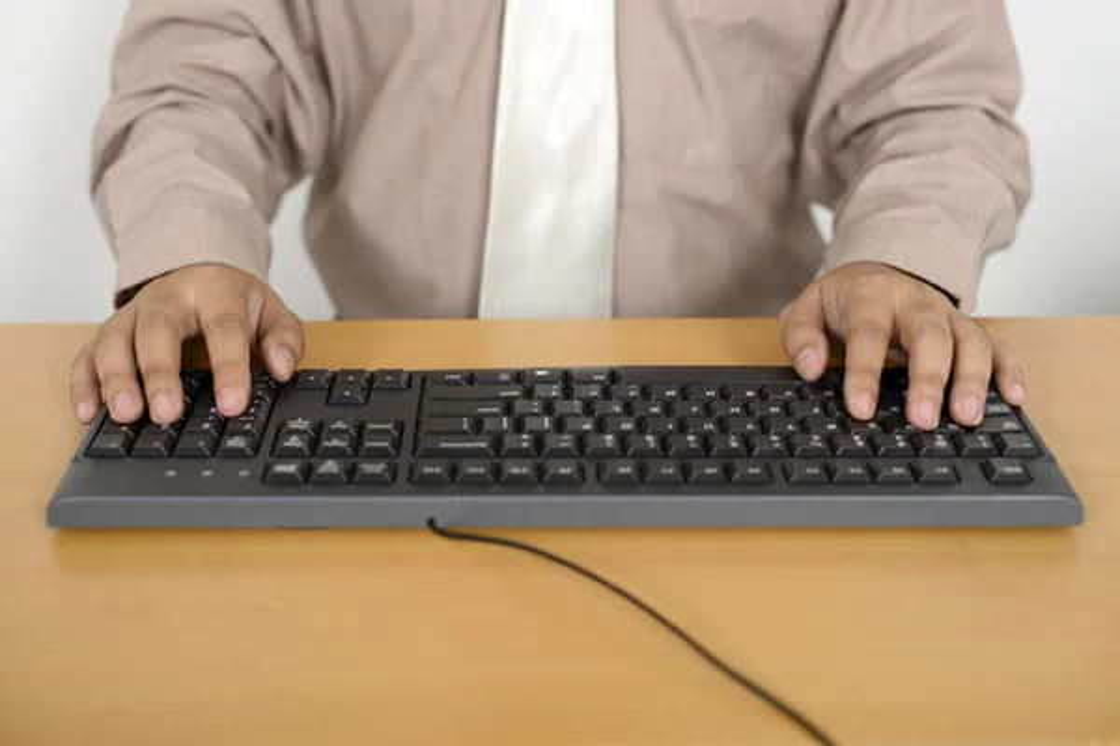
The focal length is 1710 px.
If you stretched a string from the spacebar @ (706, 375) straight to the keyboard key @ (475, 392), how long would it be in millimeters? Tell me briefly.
The keyboard key @ (475, 392) lies at a distance from the spacebar @ (706, 375) of about 122 millimetres.
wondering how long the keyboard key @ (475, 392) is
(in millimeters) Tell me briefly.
In the real world, the longest dimension of the keyboard key @ (475, 392) is about 50 millimetres.
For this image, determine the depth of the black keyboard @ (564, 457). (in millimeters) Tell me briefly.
The distance between the lens and the black keyboard @ (564, 457) is 805 millimetres.
